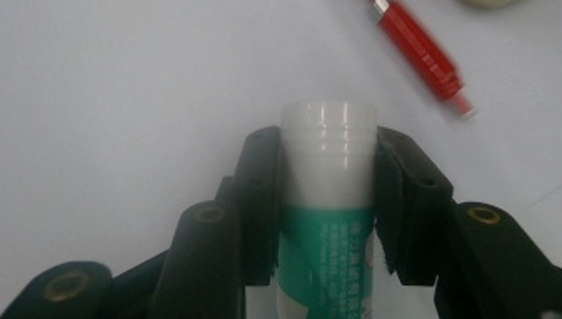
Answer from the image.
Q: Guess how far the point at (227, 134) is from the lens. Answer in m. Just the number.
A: 0.14
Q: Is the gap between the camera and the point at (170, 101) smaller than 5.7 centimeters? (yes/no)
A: no
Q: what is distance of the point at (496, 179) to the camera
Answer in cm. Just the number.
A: 14
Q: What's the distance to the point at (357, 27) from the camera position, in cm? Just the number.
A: 15
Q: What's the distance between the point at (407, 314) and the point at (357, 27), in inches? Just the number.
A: 5
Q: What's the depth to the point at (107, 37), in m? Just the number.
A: 0.15
